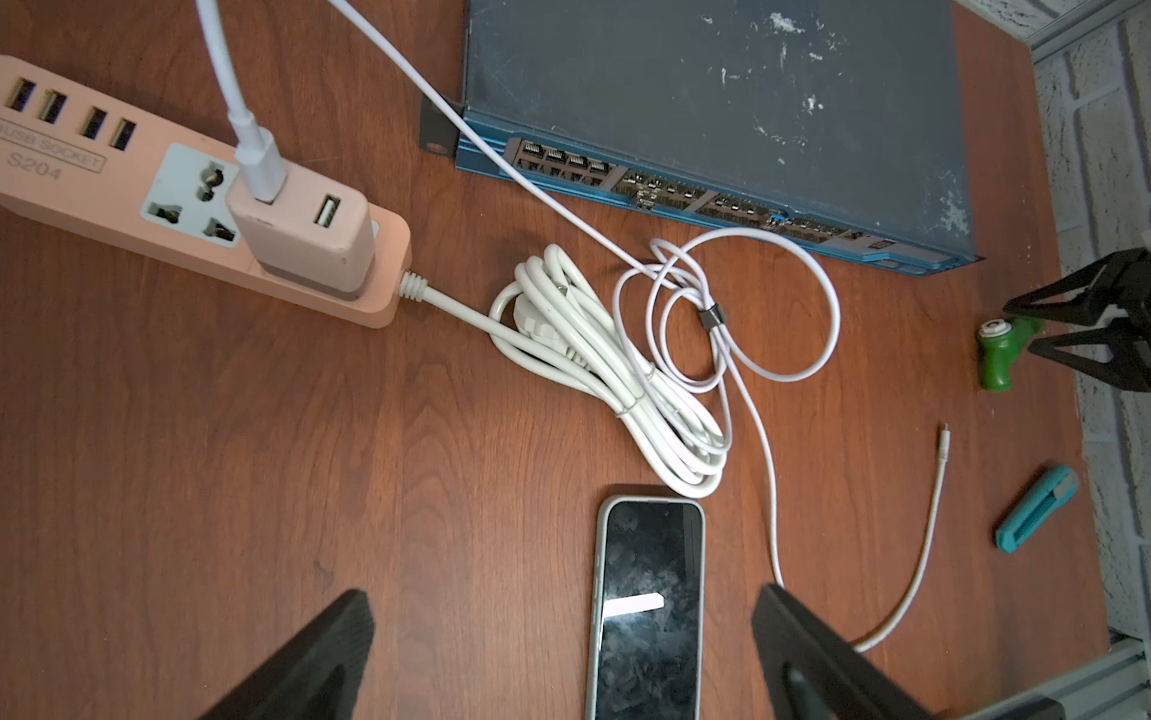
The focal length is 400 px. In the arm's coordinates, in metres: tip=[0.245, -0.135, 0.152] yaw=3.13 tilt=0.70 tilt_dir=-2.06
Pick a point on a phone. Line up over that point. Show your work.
Phone: pixel (651, 598)
Spot straight below the gripper: (476, 502)
Gap right in the image ≈ 0.108 m
Gap up in the image ≈ -0.060 m
Image right, in the arm's axes = (cos(yaw), sin(yaw)) = (cos(3.13), sin(3.13)) = (-1.000, 0.012)
Image up, in the arm's axes = (-sin(yaw), cos(yaw)) = (-0.012, -1.000)
Move = gap right · image right + gap up · image up = 0.108 · (-1.000, 0.012) + (-0.060) · (-0.012, -1.000) = (-0.107, 0.061) m
Target = tip + move = (0.245, -0.135) + (-0.107, 0.061) = (0.138, -0.074) m
Distance to move = √((-0.107)² + 0.061²) = 0.123 m
Lined up before the move (within 0.02 m)? 0.123 ≥ 0.02, so no
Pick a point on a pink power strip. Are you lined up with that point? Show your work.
Pink power strip: pixel (124, 175)
Spot straight below the gripper: (476, 502)
Gap right in the image ≈ -0.151 m
Gap up in the image ≈ 0.135 m
Image right, in the arm's axes = (cos(yaw), sin(yaw)) = (cos(3.13), sin(3.13)) = (-1.000, 0.012)
Image up, in the arm's axes = (-sin(yaw), cos(yaw)) = (-0.012, -1.000)
Move = gap right · image right + gap up · image up = -0.151 · (-1.000, 0.012) + 0.135 · (-0.012, -1.000) = (0.149, -0.137) m
Target = tip + move = (0.245, -0.135) + (0.149, -0.137) = (0.394, -0.272) m
Distance to move = √(0.149² + (-0.137)²) = 0.202 m
Lined up (within 0.02 m)? 0.202 ≥ 0.02, so no
